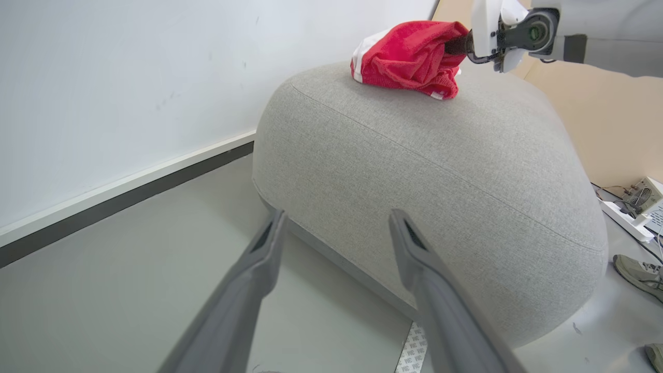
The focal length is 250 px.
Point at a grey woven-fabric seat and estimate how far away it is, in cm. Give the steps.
Location: (440, 171)
Edges: (257, 132), (606, 239)
Size in the image = sqrt((606 - 257)^2 + (239 - 132)^2) = 365 px
True size ≈ 52.0 cm
Distance from the camera = focal length * true size / size in the image = 250 * 52.0 / 365 = 35.6 cm
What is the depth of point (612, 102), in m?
1.081
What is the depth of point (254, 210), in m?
0.607
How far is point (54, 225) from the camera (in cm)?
40.9
